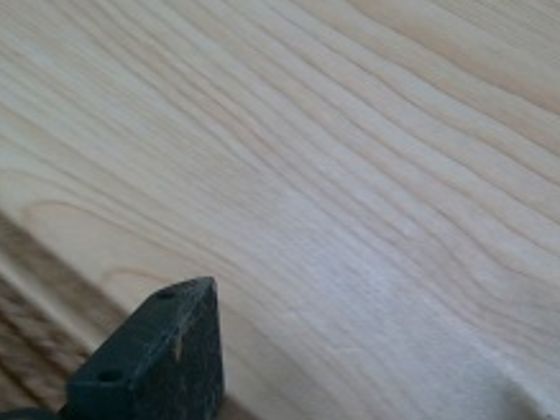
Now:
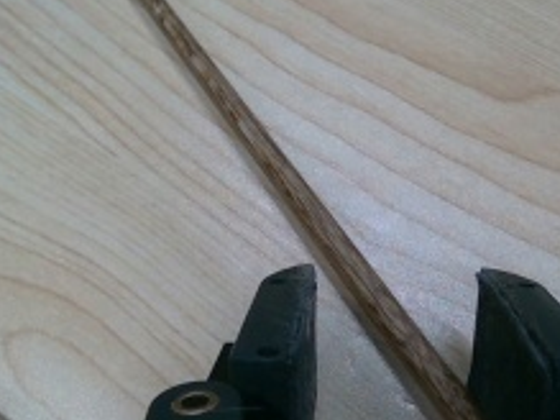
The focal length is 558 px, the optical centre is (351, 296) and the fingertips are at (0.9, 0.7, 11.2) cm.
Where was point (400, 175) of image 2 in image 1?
[527, 205]
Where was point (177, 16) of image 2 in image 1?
[309, 50]
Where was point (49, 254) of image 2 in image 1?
[202, 261]
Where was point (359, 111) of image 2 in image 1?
[485, 145]
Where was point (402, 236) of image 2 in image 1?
[535, 262]
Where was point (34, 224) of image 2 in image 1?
[186, 231]
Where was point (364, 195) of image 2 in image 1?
[495, 222]
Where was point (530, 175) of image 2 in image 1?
out of view
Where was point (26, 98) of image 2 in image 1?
[174, 117]
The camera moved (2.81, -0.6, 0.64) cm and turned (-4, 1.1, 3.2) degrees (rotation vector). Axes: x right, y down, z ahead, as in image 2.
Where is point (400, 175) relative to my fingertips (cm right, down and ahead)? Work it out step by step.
Match in image 1: (527, 205)
Lens distortion: small
Corrected for the turn = (527, 205) rotated by (4, -1.1, -3.2) degrees = (511, 156)
Disparity in x = 511 - 400 = 111 px
Pixels from centre = 511 - 351 = 160 px
Depth = (focal length * move right - pixels from centre * move ahead) / disparity = (558 * 2.81 - 160 * 0.64) / 111 = (1567.98 - 102.4) / 111 = 1465.58 / 111 = 13.2 cm
Right of the camera = (x - centre x) * depth / focal length = (400 - 351) * 13.2 / 558 = 1.2 cm
Down from the camera = (y - centre y) * depth / focal length = (175 - 296) * 13.2 / 558 = -2.9 cm
Offset = (right, down, depth) - fingertips = (1.2, -2.9, 13.2) - (0.9, 0.7, 11.2) = (0.3, -3.6, 2.0) cm
Between the fingers? no
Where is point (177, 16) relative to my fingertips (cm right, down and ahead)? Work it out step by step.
Match in image 1: (309, 50)
Lens distortion: small
Corrected for the turn = (309, 50) rotated by (4, -1.1, -3.2) degrees = (281, 5)
Disparity in x = 281 - 177 = 104 px
Pixels from centre = 281 - 351 = -70 px
Depth = (focal length * move right - pixels from centre * move ahead) / disparity = (558 * 2.81 - (-70) * 0.64) / 104 = (1567.98 - (-44.8)) / 104 = 1612.78 / 104 = 15.5 cm
Right of the camera = (x - centre x) * depth / focal length = (177 - 351) * 15.5 / 558 = -4.8 cm
Down from the camera = (y - centre y) * depth / focal length = (16 - 296) * 15.5 / 558 = -7.8 cm
Offset = (right, down, depth) - fingertips = (-4.8, -7.8, 15.5) - (0.9, 0.7, 11.2) = (-5.7, -8.5, 4.3) cm
Between the fingers? no
